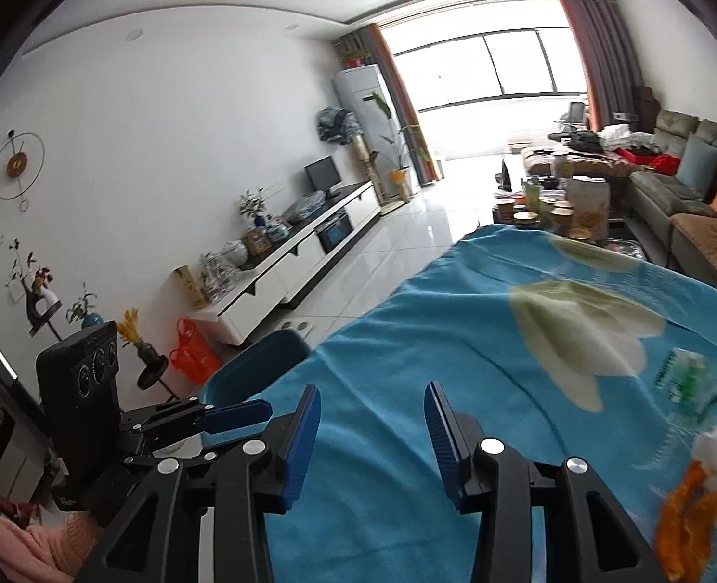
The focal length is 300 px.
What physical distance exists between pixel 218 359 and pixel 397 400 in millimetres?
1717

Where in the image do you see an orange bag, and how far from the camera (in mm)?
(191, 347), 1431 mm

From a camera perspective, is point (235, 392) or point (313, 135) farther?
point (313, 135)

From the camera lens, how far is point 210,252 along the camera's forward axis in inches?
70.04

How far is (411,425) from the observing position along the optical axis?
0.188 m

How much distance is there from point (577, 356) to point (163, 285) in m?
1.878

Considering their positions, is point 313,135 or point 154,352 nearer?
point 154,352

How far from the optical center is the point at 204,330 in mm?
1604

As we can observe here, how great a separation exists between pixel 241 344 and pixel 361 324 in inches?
63.06

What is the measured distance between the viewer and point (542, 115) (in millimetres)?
3143

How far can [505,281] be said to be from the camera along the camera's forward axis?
0.284 meters

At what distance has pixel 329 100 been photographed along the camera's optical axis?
2820mm

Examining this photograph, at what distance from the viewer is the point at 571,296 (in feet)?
0.740

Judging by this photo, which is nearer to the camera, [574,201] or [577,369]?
[577,369]

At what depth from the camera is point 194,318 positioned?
1.565 meters

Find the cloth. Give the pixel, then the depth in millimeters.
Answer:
[465,371], 212 millimeters

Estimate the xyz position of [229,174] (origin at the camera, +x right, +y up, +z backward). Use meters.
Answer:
(-0.933, 0.866, -1.893)

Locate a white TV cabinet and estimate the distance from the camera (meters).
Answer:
(292, 260), 1.948 meters

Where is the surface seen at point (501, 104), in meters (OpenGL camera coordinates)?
(2.056, 2.865, -3.403)

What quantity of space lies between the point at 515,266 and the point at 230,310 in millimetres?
1545

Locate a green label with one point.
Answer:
[687,376]
